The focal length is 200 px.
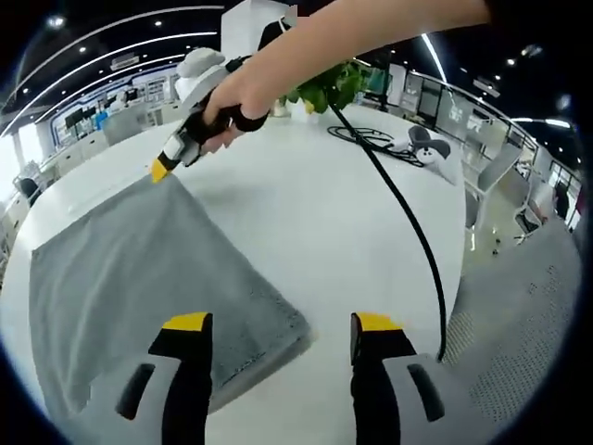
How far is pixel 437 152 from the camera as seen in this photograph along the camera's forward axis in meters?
0.39

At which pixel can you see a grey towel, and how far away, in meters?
[129,278], 0.149 meters

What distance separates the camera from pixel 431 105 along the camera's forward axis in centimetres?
367.3

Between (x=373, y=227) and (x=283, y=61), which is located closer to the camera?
(x=283, y=61)

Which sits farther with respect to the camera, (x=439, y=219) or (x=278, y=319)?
(x=439, y=219)

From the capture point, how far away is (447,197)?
32.1 cm

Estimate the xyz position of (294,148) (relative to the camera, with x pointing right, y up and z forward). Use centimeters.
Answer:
(0.9, 17.1, 41.2)

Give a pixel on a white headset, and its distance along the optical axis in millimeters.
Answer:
(422,146), 448 millimeters

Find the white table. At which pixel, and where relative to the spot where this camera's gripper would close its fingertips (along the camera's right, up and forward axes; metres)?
(324, 204), offset (0.050, 0.080, 0.138)

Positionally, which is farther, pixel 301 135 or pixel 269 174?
pixel 301 135

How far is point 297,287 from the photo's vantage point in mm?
168

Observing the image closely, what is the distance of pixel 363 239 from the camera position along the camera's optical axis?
8.52 inches

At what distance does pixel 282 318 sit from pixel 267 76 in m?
0.20

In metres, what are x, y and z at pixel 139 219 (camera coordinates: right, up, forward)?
(-0.213, 0.010, 0.218)

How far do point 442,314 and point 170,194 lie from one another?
15.31 inches

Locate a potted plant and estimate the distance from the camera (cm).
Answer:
[329,83], 45.5 cm

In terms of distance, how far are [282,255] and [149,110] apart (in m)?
2.62

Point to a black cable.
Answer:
(417, 229)

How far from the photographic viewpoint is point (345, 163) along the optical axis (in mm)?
370

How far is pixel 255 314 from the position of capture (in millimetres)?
144

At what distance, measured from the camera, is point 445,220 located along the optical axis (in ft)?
0.85

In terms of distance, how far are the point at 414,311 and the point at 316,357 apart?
105mm
